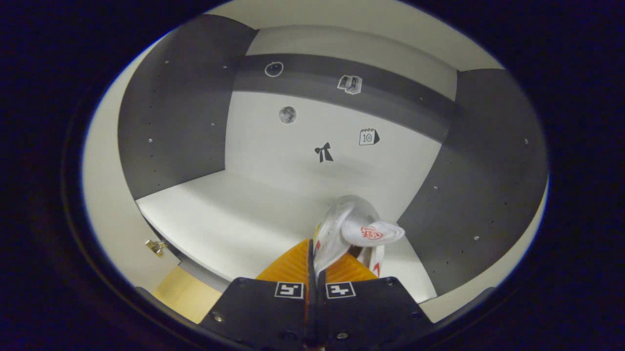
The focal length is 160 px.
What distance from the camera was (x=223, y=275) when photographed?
11.6 centimetres

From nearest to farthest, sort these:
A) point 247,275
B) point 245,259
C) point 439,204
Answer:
1. point 247,275
2. point 245,259
3. point 439,204

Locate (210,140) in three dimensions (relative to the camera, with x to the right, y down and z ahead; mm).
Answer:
(-232, -99, 284)

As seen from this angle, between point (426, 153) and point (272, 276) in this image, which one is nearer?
point (272, 276)

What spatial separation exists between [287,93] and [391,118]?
8.10 inches

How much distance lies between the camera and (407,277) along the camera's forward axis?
0.16 metres

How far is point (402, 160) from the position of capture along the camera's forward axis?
276 mm

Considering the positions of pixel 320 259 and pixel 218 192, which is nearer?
pixel 320 259

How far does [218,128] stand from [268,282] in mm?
359

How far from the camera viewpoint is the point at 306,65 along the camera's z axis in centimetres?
22.2

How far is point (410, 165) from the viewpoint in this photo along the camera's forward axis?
0.907 feet

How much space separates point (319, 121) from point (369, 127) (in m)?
0.10

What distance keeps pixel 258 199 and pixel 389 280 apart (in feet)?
0.92

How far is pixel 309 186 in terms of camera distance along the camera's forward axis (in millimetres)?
352

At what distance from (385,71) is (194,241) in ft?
1.41

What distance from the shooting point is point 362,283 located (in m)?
0.06

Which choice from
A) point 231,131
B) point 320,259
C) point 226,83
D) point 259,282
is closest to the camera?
point 259,282

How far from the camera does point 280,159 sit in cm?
33.4

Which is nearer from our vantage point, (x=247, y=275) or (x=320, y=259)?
(x=320, y=259)

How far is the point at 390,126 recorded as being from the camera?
0.25 meters

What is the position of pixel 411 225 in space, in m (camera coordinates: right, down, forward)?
(0.210, 0.114, 0.276)

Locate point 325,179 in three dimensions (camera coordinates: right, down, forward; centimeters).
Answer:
(2.5, 0.1, 33.5)

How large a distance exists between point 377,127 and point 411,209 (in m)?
0.22
